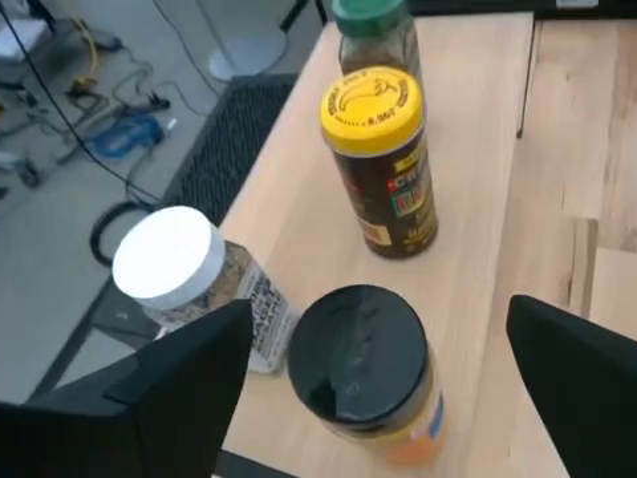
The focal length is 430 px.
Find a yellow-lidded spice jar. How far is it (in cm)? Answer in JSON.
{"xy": [372, 108], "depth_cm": 19.1}
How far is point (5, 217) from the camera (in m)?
1.852
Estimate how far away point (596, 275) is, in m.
0.388
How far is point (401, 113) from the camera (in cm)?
18.7
